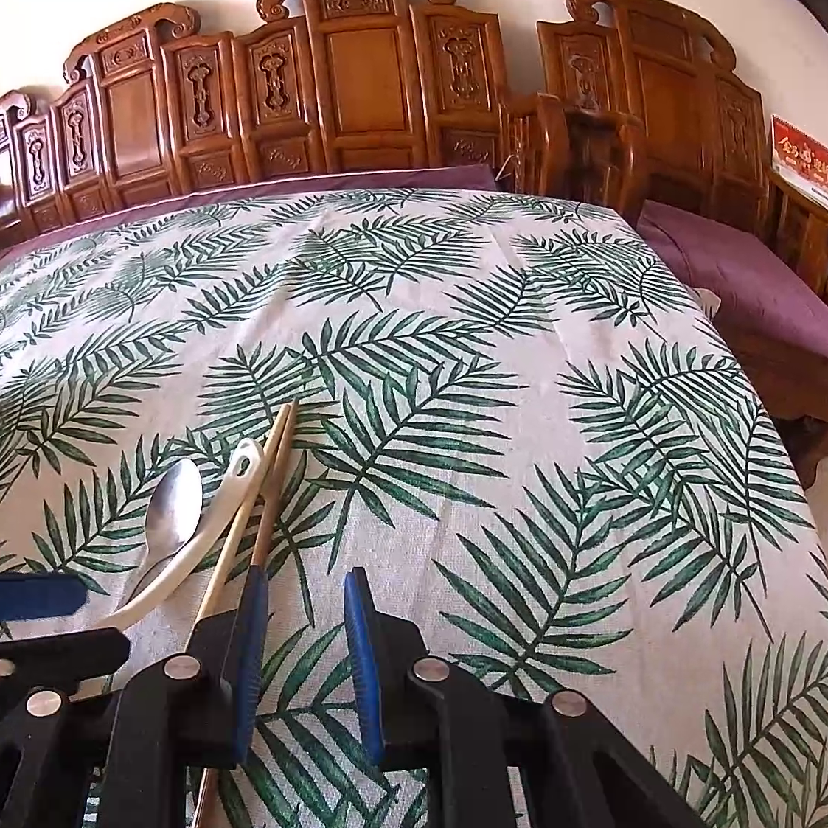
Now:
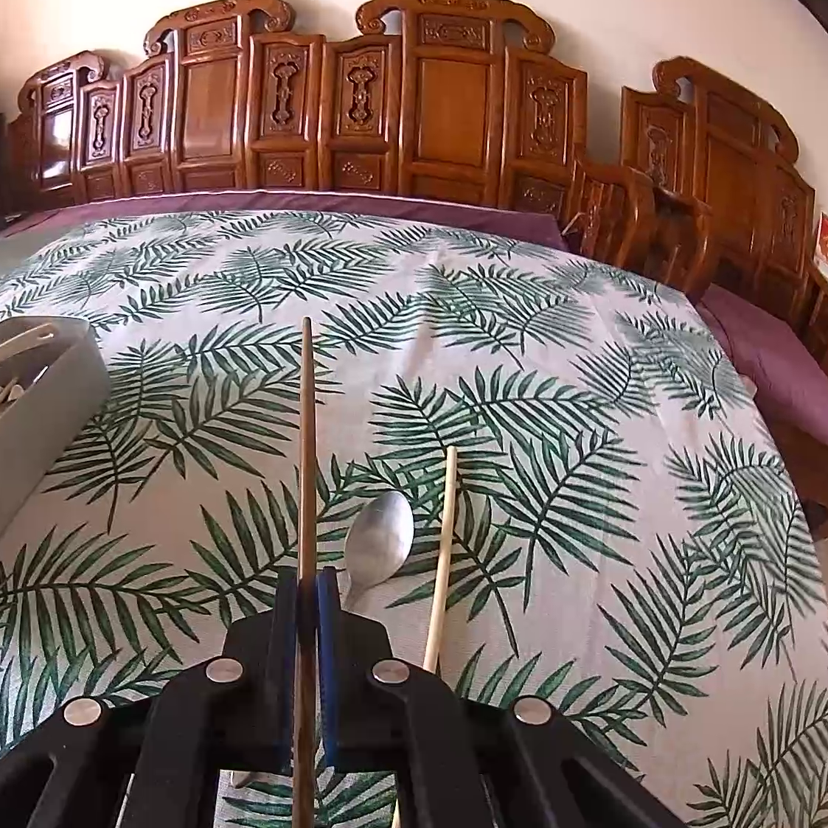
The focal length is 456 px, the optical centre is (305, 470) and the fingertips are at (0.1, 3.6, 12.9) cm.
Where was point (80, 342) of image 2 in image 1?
out of view
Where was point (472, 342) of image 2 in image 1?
[330, 295]
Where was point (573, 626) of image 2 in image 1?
[393, 588]
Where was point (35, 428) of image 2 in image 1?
out of view
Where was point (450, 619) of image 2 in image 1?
[230, 590]
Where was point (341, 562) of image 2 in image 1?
[140, 537]
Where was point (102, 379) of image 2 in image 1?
out of view
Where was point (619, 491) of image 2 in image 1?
[484, 421]
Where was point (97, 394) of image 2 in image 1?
out of view
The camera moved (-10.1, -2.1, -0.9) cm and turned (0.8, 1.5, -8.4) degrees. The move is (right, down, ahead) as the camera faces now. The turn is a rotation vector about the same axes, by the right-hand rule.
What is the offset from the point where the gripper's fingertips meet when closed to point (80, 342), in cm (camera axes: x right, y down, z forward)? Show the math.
Same point in image 1: out of view, so can't triangulate
Estimated depth ≈ 25.5 cm
Right of the camera ≈ -14.2 cm
Down from the camera ≈ -8.1 cm
Offset = (right, down, depth) - fingertips = (-14.2, -8.1, 25.5) - (0.1, 3.6, 12.9) = (-14.3, -11.7, 12.6) cm
Between the fingers? no
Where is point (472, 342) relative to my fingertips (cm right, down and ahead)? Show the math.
Same point in image 1: (330, 295)
Lens distortion: too large to triangulate
Estimated depth ≈ 32.3 cm
Right of the camera ≈ 12.9 cm
Down from the camera ≈ -9.8 cm
Offset = (right, down, depth) - fingertips = (12.9, -9.8, 32.3) - (0.1, 3.6, 12.9) = (12.8, -13.4, 19.4) cm
Between the fingers? no
